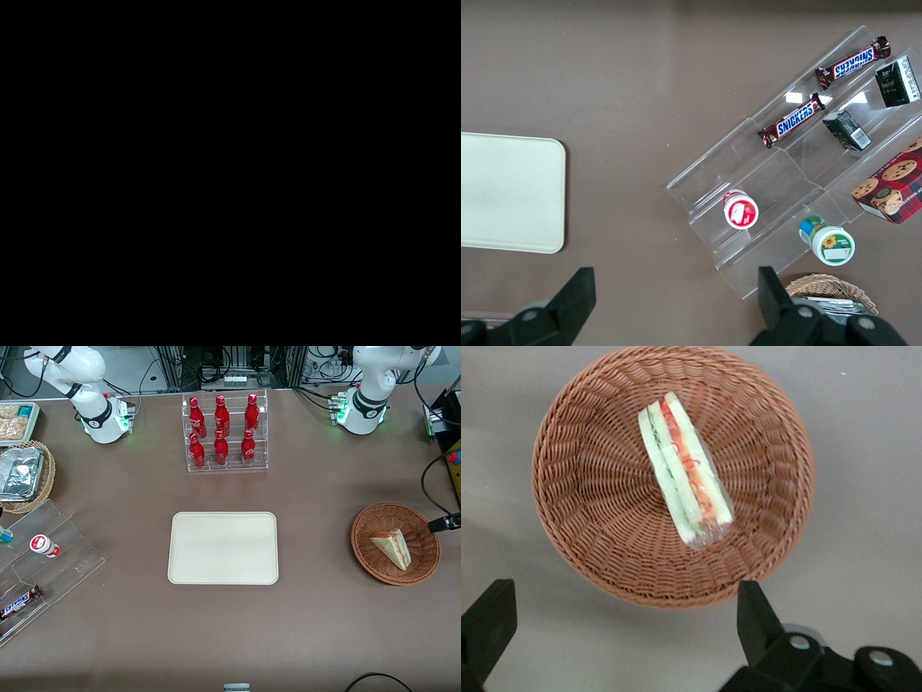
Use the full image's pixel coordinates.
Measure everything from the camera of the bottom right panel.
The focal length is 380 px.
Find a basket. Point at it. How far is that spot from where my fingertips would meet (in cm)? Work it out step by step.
Where the fingertips would meet: at (630, 585), depth ≈ 16.3 cm
Basket: at (598, 508), depth ≈ 45.5 cm
Ahead = object depth - fingertip depth = 45.5 - 16.3 = 29.2 cm
Right of the fingertips ≈ -6.0 cm
Down from the fingertips ≈ 0.1 cm
Total distance = sqrt(ahead^2 + right^2 + down^2) = sqrt(29.2^2 + (-6.0)^2 + 0.1^2) = 29.8 cm
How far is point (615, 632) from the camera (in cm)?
51.7
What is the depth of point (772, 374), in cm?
40.7
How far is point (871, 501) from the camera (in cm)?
43.7
